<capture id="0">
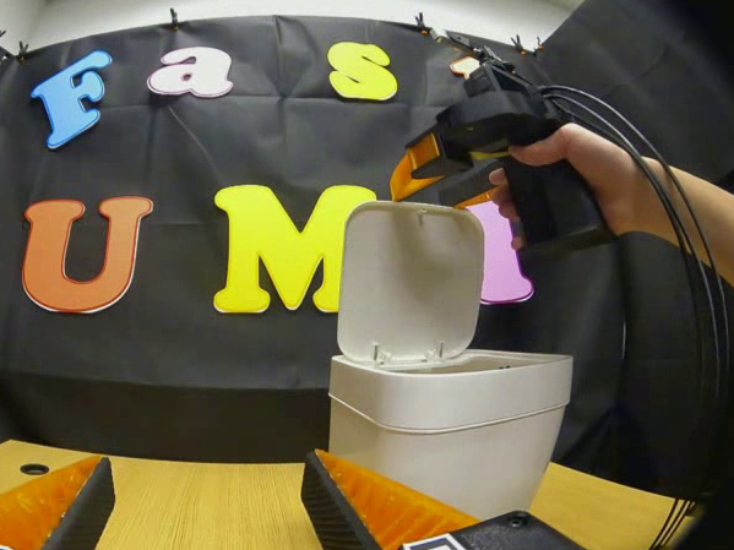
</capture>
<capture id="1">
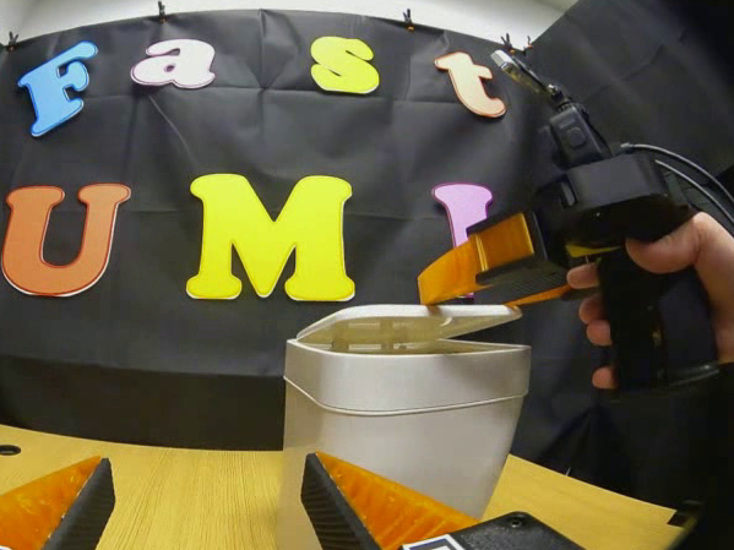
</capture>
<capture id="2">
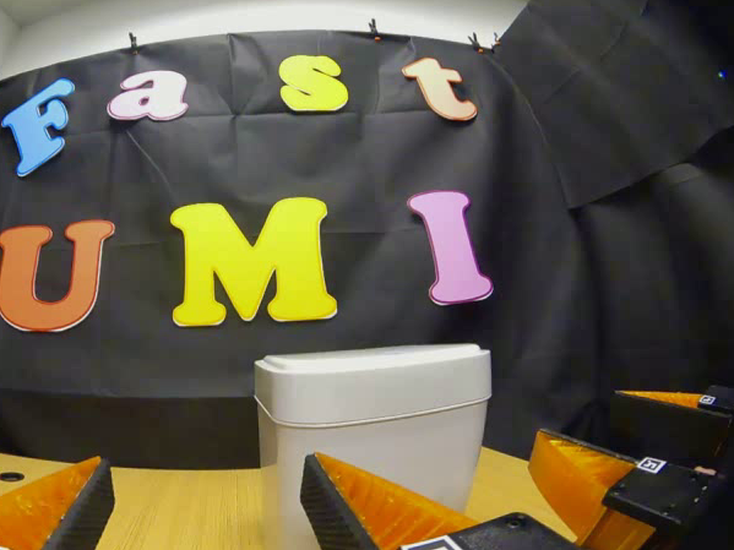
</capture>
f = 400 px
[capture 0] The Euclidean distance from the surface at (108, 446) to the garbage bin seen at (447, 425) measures 66.1 cm.
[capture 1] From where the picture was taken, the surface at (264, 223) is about 77.9 cm away.
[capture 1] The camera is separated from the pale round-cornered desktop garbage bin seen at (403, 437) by 25.5 cm.
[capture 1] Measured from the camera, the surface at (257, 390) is 68.9 cm away.
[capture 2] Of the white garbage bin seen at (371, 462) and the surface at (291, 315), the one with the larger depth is the surface at (291, 315).
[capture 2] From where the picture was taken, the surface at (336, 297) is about 84.8 cm away.
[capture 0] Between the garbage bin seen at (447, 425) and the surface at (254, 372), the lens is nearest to the garbage bin seen at (447, 425).
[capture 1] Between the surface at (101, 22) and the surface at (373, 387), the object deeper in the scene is the surface at (101, 22).
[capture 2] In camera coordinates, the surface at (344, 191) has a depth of 90.5 cm.
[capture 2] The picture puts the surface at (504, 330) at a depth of 86.4 cm.
